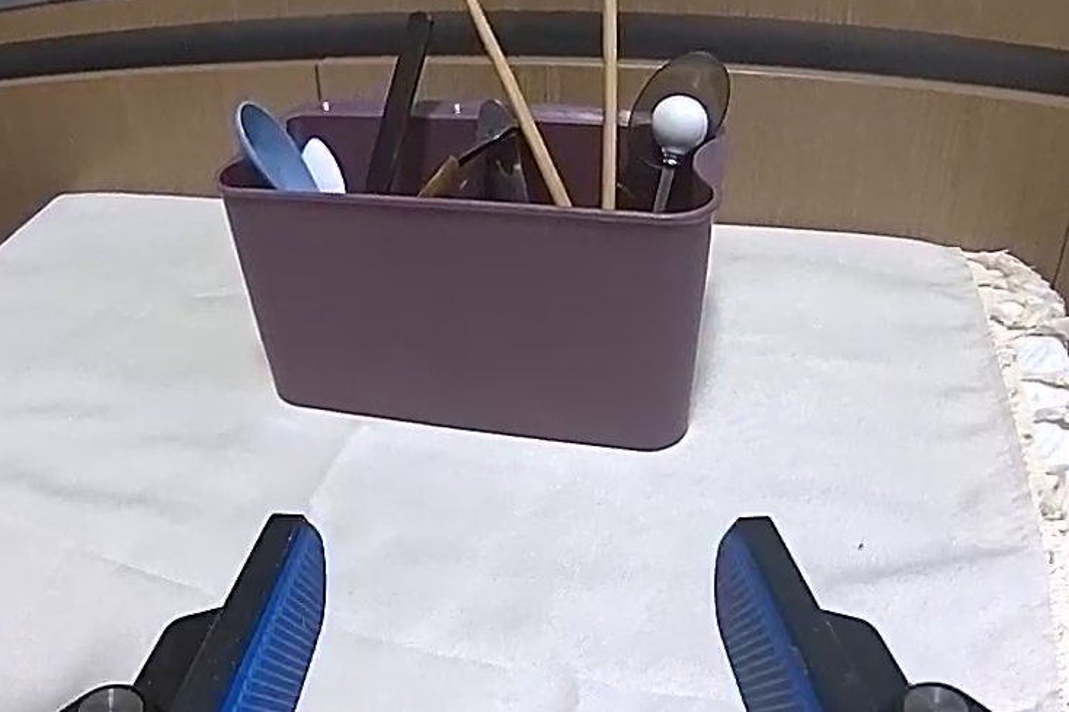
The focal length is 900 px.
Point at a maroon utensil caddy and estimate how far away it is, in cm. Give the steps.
Pixel: (444, 311)
Edges: (233, 235), (703, 298)
Apparent size = √((703 - 233)² + (298 - 235)²) = 474 px
True size ≈ 18.0 cm
Depth = focal length × true size / apparent size = 900 × 18.0 / 474 = 34.2 cm
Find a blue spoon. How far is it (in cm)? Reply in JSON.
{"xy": [266, 141], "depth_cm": 34.0}
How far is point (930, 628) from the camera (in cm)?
25.7
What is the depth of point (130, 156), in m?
0.556
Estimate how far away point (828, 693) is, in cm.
7.9
